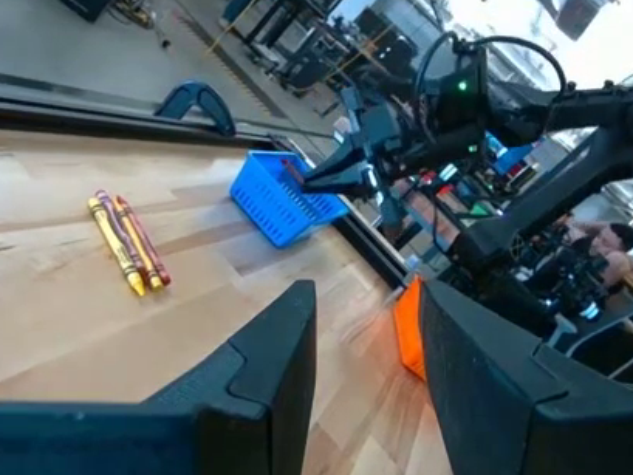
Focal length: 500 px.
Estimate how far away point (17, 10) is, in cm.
258.4
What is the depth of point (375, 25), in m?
4.76
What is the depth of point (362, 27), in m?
4.81
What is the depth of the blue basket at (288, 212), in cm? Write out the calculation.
Real size ≈ 10.7 cm
Edges: (246, 159), (313, 228)
Size in the image = √((313 - 246)² + (228 - 159)²) = 96 px
Distance = focal length · real size / size in the image = 500 · 10.7 / 96 = 55.7 cm
